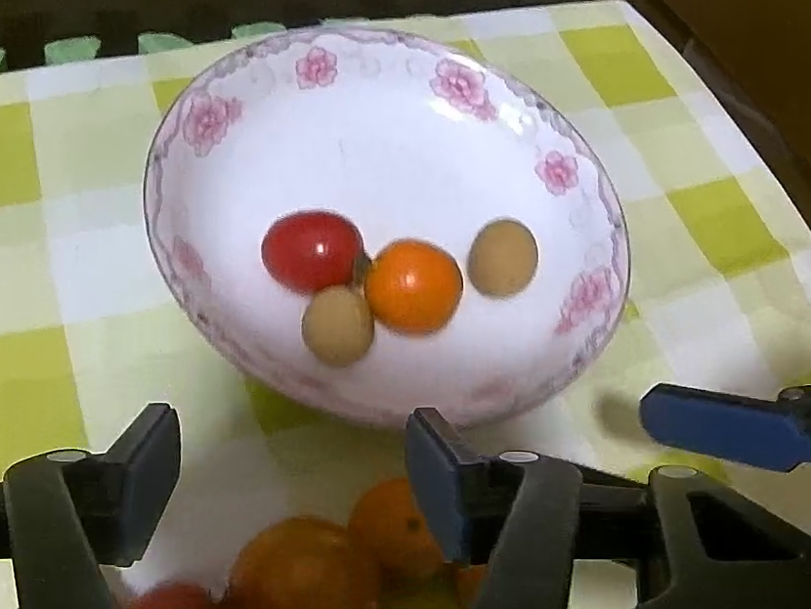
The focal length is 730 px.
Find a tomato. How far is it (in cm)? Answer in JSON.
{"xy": [312, 253], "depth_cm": 24.6}
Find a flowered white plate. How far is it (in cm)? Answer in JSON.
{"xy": [377, 125], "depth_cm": 31.4}
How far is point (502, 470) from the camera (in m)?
0.104
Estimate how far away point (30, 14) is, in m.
0.313
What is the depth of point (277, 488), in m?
0.228
